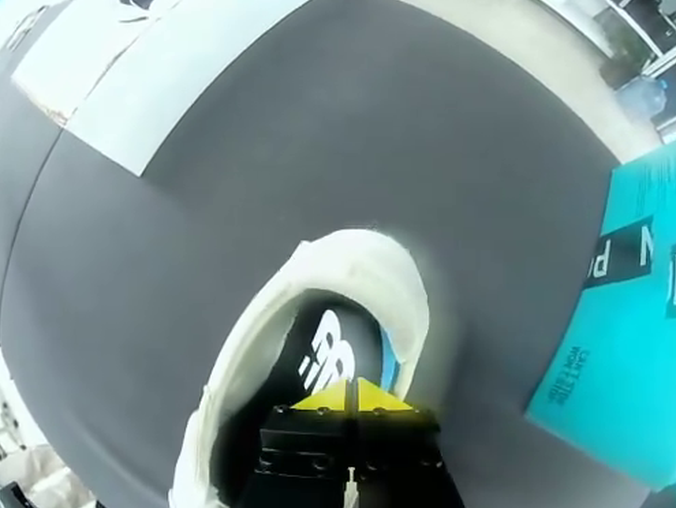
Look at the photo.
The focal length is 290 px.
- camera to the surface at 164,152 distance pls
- 0.205 m
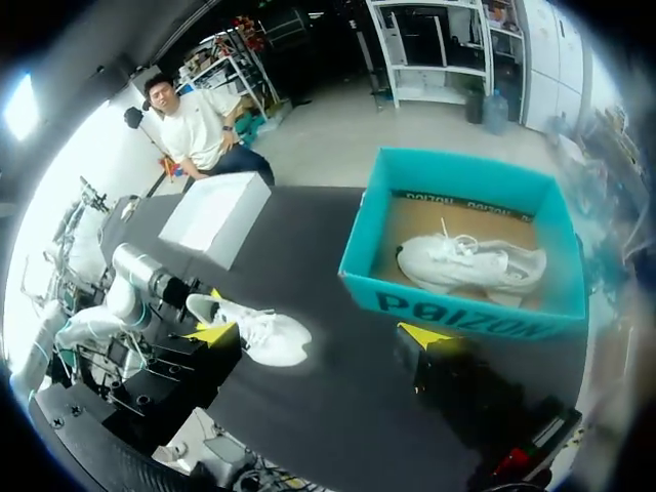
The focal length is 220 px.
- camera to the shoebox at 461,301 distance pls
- 0.211 m
